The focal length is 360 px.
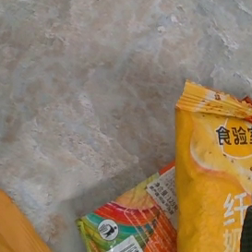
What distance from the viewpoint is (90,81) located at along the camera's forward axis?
238 millimetres

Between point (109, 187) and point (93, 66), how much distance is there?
8.1 centimetres

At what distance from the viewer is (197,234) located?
0.609 feet

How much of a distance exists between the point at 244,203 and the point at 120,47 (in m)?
0.130

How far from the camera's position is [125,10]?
0.859 ft

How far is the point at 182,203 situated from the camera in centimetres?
18.8

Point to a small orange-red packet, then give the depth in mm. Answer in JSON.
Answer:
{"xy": [136, 248], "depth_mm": 199}

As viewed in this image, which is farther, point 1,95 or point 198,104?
point 1,95

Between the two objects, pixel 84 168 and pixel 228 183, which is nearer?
pixel 228 183

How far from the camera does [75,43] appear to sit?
240mm

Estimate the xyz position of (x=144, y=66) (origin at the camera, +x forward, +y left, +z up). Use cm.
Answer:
(25.7, -1.3, 4.3)

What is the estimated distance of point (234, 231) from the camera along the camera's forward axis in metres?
0.190

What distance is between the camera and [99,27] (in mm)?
250

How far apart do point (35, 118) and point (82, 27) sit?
74 millimetres

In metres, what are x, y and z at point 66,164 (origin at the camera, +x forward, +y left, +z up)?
(0.219, 0.036, -0.023)

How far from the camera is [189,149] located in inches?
7.32

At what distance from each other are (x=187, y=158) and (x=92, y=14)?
12.7 cm

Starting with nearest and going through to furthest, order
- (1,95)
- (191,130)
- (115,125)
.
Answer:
(191,130)
(1,95)
(115,125)
